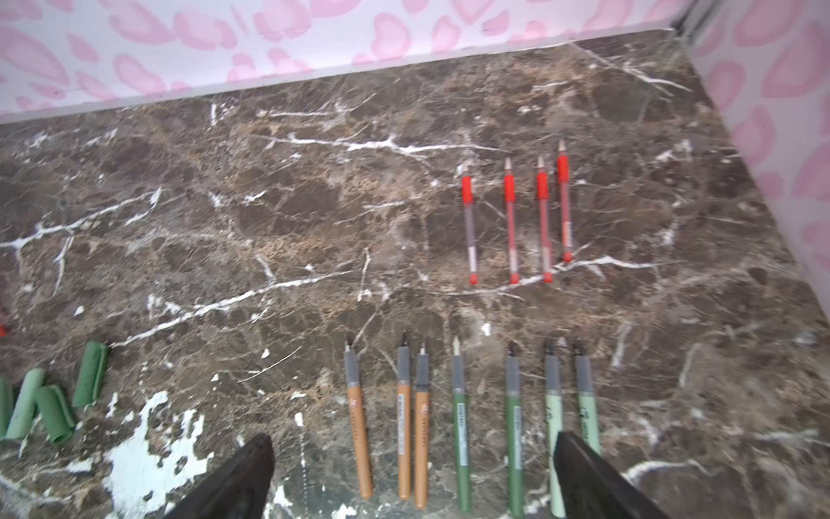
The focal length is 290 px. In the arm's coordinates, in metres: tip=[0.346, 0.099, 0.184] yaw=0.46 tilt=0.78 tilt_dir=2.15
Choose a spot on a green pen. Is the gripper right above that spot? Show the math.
Green pen: pixel (459, 395)
Going straight down, the gripper lands at: (431, 382)
Offset right in the picture ~ 0.024 m
Offset up in the picture ~ -0.010 m
Picture right, in the arm's axes = (cos(yaw), sin(yaw)) = (cos(0.46), sin(0.46)) = (0.896, 0.444)
Picture up, in the arm's axes = (-sin(yaw), cos(yaw)) = (-0.444, 0.896)
Move = offset right * picture right + offset up * picture up = 0.024 * (0.896, 0.444) + (-0.010) * (-0.444, 0.896) = (0.026, 0.002) m
New position = tip + move = (0.346, 0.099) + (0.026, 0.002) = (0.372, 0.101) m
Distance to move = sqrt(0.026**2 + 0.002**2) = 0.026 m
Lined up (within 0.02 m)? 0.026 >= 0.02, so no
